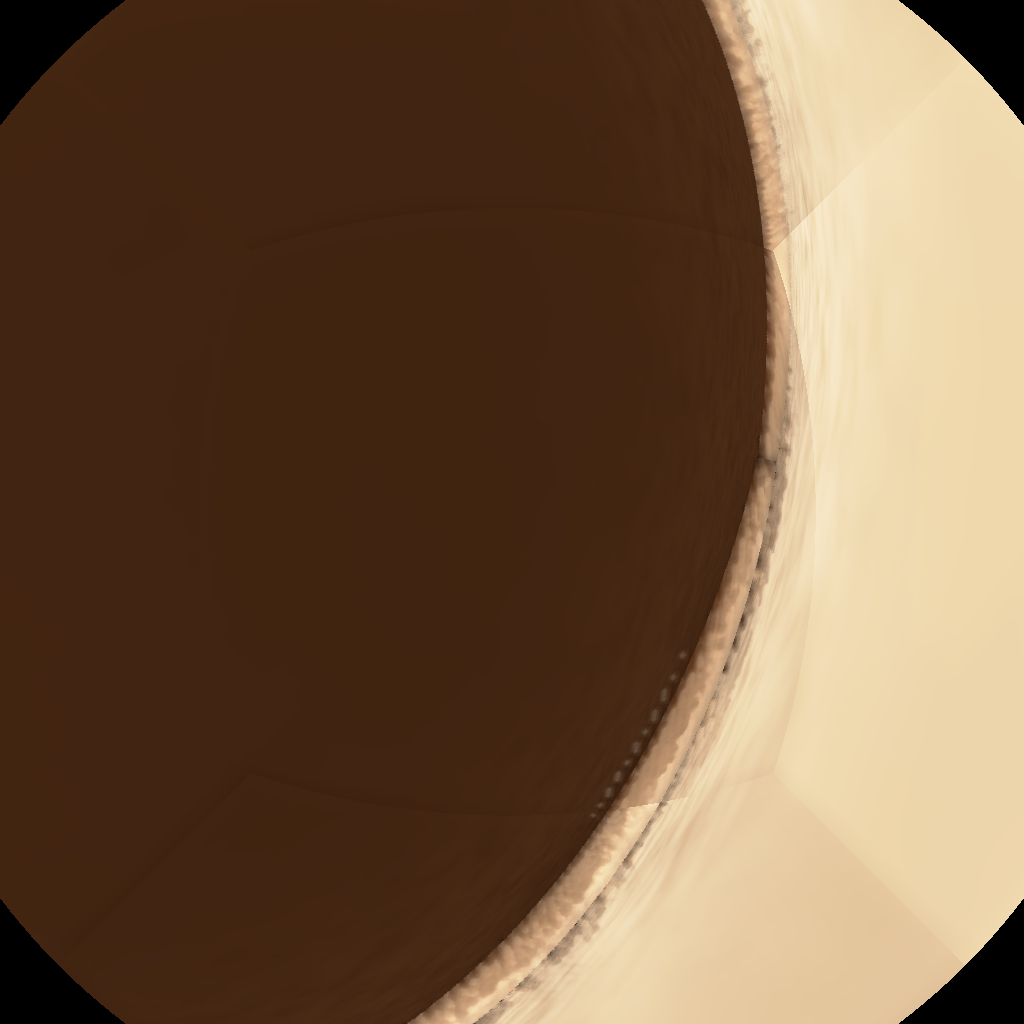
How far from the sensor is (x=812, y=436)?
0.637 ft

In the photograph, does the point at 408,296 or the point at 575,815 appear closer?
the point at 408,296

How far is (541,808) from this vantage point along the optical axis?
10.02 inches

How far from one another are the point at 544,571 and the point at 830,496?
11.7 centimetres

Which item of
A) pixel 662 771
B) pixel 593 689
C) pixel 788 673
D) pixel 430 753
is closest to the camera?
pixel 788 673

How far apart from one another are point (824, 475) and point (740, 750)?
121 mm

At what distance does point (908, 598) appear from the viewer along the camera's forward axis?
1.25 inches

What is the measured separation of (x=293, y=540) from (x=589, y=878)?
3.147ft

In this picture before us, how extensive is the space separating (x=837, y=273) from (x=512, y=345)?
0.149 metres

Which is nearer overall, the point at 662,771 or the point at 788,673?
the point at 788,673

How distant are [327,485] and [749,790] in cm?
13.3

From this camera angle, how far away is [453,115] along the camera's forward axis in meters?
0.064

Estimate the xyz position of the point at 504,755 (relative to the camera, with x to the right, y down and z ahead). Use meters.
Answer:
(-0.004, 0.123, 0.169)

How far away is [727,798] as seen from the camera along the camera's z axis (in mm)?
93

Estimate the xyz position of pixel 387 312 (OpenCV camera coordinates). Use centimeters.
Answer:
(-2.7, -4.3, 7.3)

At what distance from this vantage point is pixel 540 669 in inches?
6.83

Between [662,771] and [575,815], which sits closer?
[575,815]

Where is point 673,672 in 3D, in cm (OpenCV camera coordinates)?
(31.6, 31.4, 66.8)

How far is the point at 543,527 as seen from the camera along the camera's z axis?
144mm

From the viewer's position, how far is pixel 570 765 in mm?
274

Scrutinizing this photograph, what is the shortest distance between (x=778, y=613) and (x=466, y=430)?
19.5cm

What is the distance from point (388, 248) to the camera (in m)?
0.068

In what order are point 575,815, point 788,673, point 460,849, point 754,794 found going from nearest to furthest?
point 754,794
point 788,673
point 460,849
point 575,815
